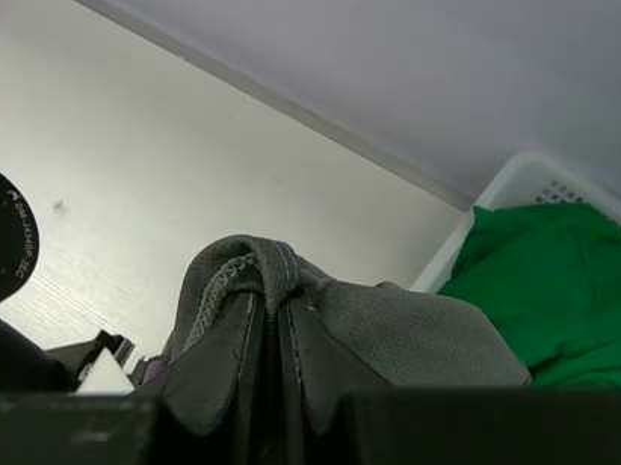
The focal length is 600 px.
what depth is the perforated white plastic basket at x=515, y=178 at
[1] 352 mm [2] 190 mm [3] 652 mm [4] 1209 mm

[3]

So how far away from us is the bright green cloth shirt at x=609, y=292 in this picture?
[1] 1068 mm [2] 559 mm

[2]

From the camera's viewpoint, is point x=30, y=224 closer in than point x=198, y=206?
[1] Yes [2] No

[1]

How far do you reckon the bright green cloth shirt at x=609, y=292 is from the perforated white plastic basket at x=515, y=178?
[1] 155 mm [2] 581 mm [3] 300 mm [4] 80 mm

[1]

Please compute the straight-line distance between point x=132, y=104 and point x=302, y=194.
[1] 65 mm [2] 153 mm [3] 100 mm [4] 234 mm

[4]

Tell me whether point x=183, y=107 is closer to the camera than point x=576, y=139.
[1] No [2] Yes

[1]

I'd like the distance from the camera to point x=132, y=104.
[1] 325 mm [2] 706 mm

[2]

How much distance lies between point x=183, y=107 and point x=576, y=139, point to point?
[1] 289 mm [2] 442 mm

[2]

